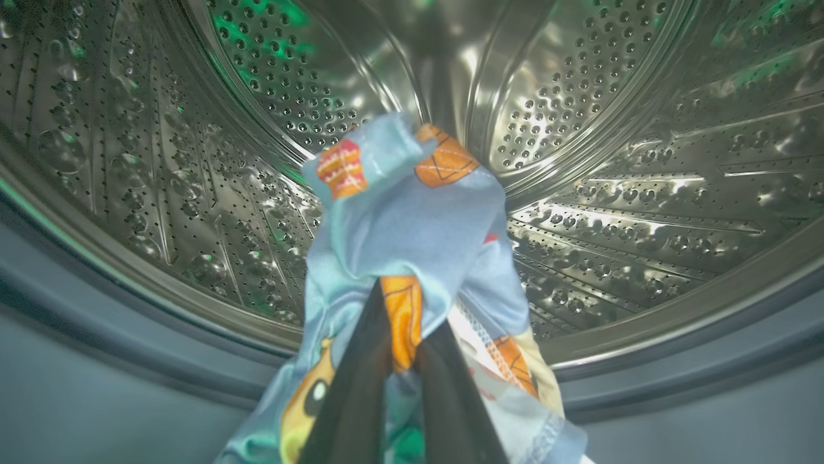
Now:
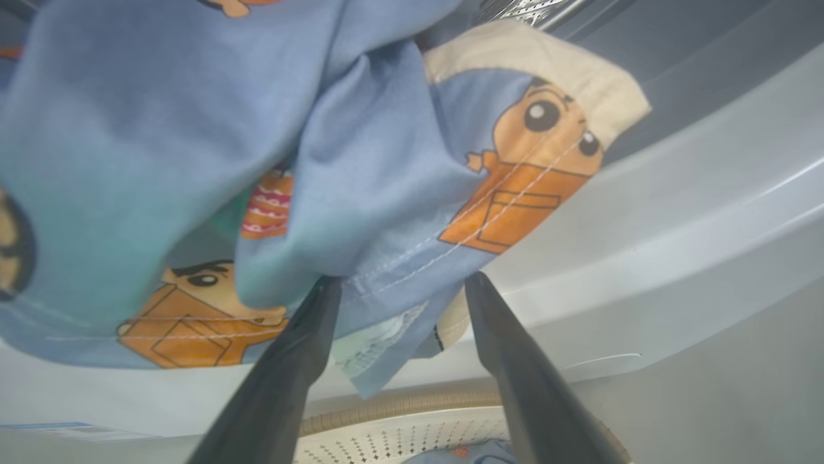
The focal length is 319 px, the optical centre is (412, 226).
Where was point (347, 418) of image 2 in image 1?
out of view
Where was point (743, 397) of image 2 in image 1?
out of view
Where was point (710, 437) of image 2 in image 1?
out of view
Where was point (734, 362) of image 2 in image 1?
out of view
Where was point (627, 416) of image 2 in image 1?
out of view
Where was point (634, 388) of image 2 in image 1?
out of view
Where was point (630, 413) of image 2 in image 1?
out of view
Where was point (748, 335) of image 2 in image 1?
out of view
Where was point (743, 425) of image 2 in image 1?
out of view
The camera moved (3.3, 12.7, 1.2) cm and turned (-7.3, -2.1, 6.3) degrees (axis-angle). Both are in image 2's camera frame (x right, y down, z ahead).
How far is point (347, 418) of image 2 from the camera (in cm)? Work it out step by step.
Same point in image 1: out of view, so can't triangulate
Estimated depth ≈ 22.8 cm
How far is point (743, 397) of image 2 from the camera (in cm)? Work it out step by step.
Same point in image 1: out of view, so can't triangulate
Estimated depth ≈ 34.5 cm
